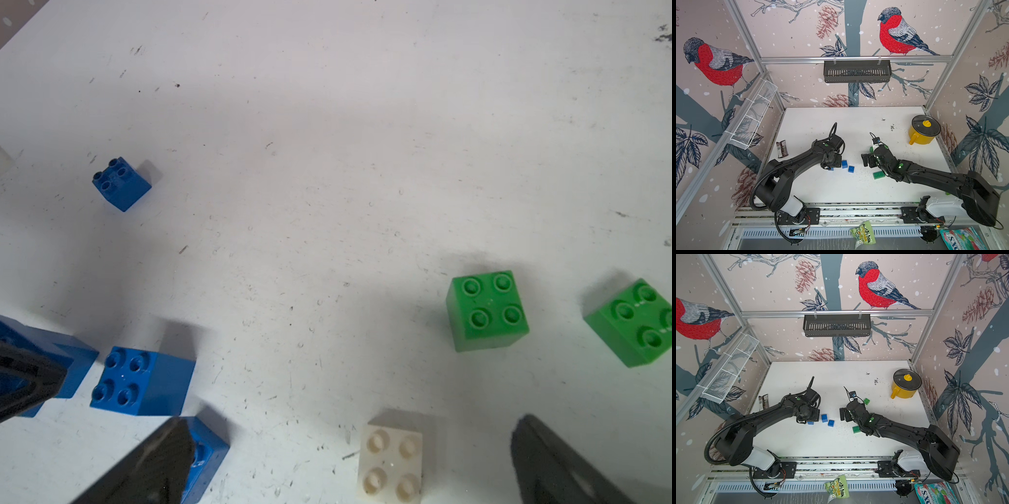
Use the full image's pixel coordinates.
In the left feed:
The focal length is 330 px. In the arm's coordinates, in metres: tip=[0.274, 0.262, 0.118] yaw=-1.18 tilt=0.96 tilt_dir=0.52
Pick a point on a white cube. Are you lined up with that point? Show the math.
White cube: pixel (392, 460)
Spot straight below the gripper: (384, 432)
Gap right in the picture ≈ 0.004 m
Gap up in the picture ≈ -0.012 m
Picture right, in the arm's axes = (cos(yaw), sin(yaw)) = (cos(-1.18), sin(-1.18)) = (0.381, -0.925)
Picture up, in the arm's axes = (-sin(yaw), cos(yaw)) = (0.925, 0.381)
Move = gap right × picture right + gap up × picture up = 0.004 × (0.381, -0.925) + (-0.012) × (0.925, 0.381) = (-0.010, -0.008) m
New position = tip + move = (0.274, 0.262) + (-0.010, -0.008) = (0.264, 0.254) m
Distance to move = √((-0.010)² + (-0.008)²) = 0.013 m
Lined up (within 0.02 m)? 0.013 < 0.02, so yes
